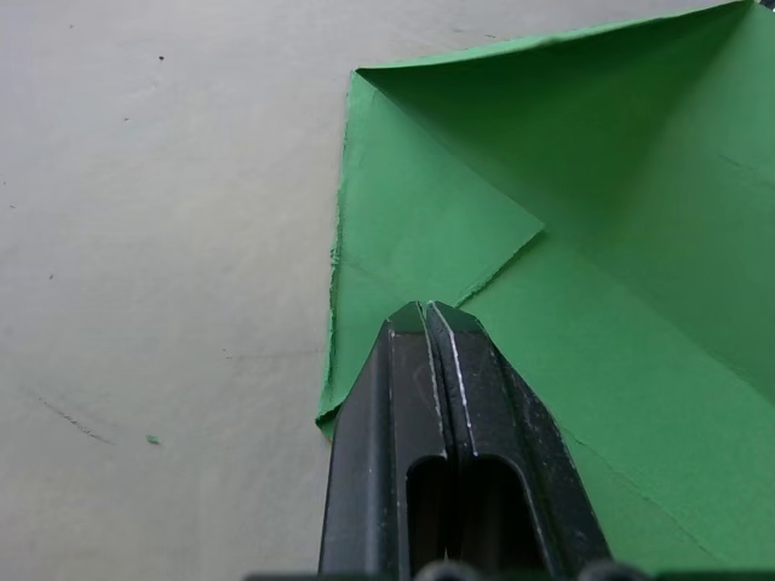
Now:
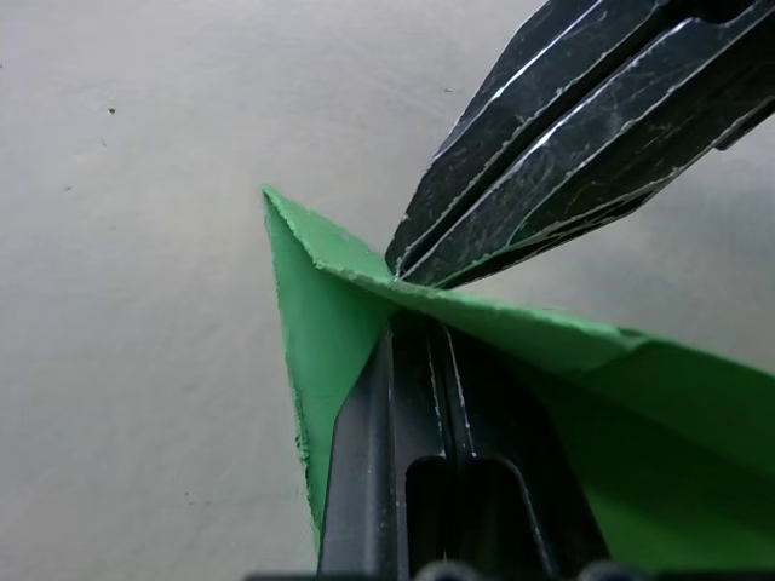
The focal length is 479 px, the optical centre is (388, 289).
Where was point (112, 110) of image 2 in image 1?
[161, 58]
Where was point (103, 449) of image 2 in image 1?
[158, 315]
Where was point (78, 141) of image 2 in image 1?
[132, 83]
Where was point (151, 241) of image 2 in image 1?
[195, 159]
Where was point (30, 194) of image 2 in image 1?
[95, 125]
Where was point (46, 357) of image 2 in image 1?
[112, 247]
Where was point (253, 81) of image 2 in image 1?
[281, 29]
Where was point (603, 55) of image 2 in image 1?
out of view
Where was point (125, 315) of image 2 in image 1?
[174, 215]
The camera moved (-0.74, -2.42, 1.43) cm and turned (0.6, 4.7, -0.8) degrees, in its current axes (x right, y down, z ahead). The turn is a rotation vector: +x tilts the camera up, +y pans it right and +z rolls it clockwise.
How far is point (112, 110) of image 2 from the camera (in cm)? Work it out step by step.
In image 1: (161, 58)
Lens distortion: small
Without the rotation = (161, 58) rotated by (-0.6, -4.7, 0.8) degrees = (116, 51)
Parallax in y = 51 − 110 = -59 px
Pixels from centre = 51 − 289 = -238 px
Depth = (focal length × move down − pixels from centre × move ahead) / parallax = (479 × (-2.42) − (-238) × 1.43) / (-59) = (-1159.18 − (-340.34)) / (-59) = -818.84 / (-59) = 13.9 cm
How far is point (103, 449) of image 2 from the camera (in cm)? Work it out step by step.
In image 1: (158, 315)
Lens distortion: small
Without the rotation = (158, 315) rotated by (-0.6, -4.7, 0.8) degrees = (107, 318)
Parallax in y = 318 − 449 = -131 px
Pixels from centre = 318 − 289 = 29 px
Depth = (focal length × move down − pixels from centre × move ahead) / parallax = (479 × (-2.42) − 29 × 1.43) / (-131) = (-1159.18 − 41.47) / (-131) = -1200.65 / (-131) = 9.2 cm
